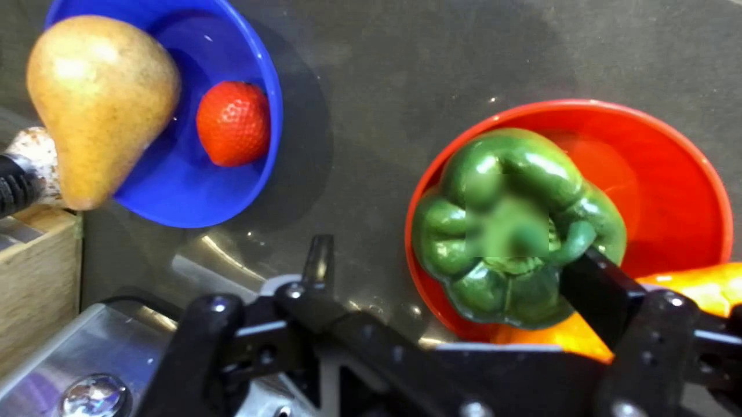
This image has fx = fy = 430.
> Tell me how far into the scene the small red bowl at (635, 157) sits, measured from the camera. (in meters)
0.206
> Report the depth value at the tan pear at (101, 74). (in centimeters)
20.0
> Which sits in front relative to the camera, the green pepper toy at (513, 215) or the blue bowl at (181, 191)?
green pepper toy
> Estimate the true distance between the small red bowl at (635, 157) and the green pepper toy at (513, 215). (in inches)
3.5
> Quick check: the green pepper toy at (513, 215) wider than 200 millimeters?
no
